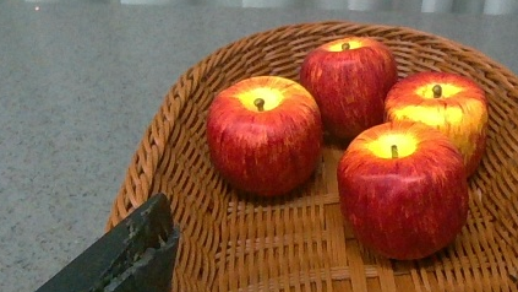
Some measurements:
Along the camera's viewing axis, the sorted apple at [402, 187] is 239 millimeters out.
The span of the sorted apple at [402, 187] from edge to edge is 66 millimeters.
